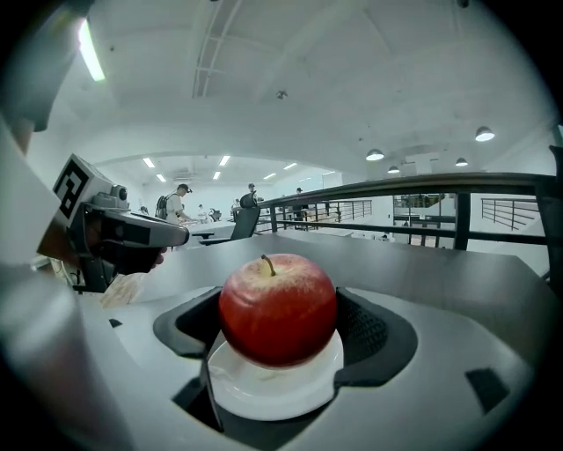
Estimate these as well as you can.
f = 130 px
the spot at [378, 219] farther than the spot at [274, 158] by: 282cm
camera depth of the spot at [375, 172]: 509cm
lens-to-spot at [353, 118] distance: 290cm
